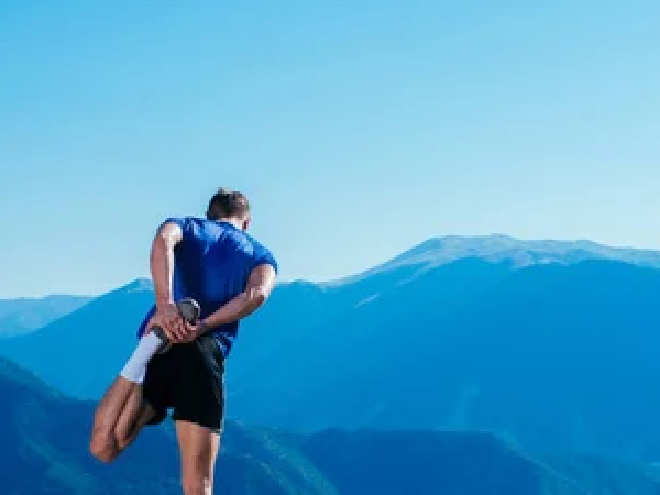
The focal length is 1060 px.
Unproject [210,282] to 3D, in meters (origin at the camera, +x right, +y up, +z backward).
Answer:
(-0.97, -0.29, -8.87)

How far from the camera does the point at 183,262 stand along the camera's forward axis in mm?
8872

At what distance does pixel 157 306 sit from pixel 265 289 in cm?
90

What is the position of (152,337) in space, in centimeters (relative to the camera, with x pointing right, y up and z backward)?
(-140, -72, -868)

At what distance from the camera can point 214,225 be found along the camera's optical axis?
8971mm

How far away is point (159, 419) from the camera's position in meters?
9.02

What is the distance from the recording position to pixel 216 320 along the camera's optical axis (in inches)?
341

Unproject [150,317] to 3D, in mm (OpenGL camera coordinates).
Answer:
(-1416, -558, -8659)

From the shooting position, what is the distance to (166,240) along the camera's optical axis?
8.57 metres

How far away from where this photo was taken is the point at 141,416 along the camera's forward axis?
8826 millimetres

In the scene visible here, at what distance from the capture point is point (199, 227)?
349 inches

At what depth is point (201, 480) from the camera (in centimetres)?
899

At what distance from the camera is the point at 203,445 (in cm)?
884
